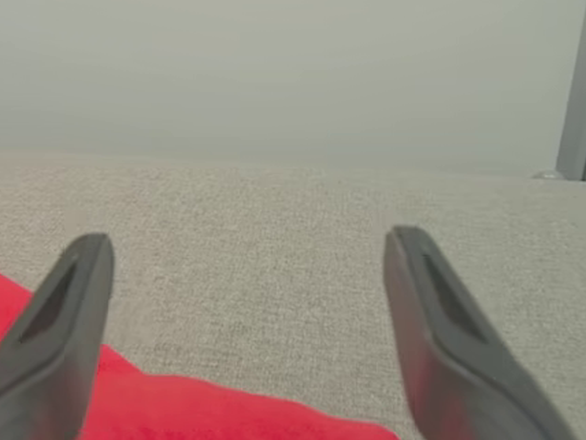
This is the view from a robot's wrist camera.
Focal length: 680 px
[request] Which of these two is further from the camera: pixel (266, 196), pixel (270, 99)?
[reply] Pixel (270, 99) is deeper.
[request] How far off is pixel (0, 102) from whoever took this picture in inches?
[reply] Depth: 33.5 in.
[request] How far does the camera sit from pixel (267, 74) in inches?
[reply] Approximately 30.9 in.
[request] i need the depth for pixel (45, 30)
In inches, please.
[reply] I'd say 31.2 in.
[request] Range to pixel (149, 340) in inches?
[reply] Close to 12.0 in.
